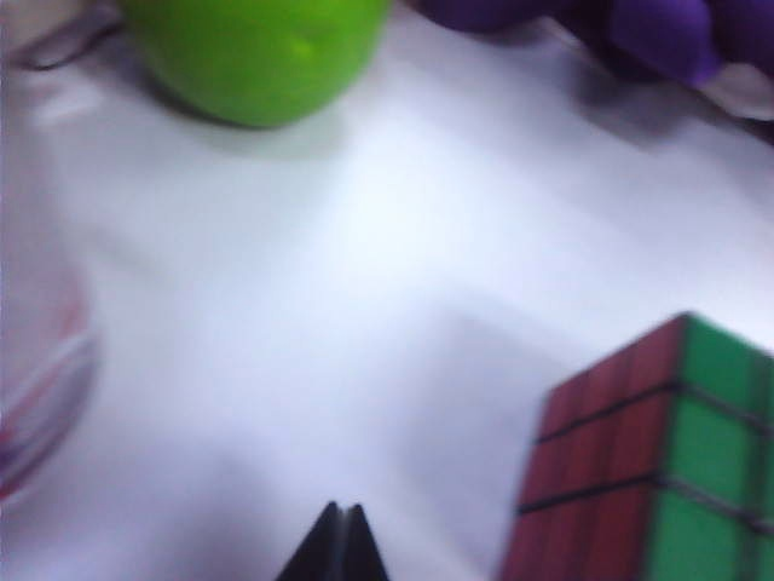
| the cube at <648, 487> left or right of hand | Right |
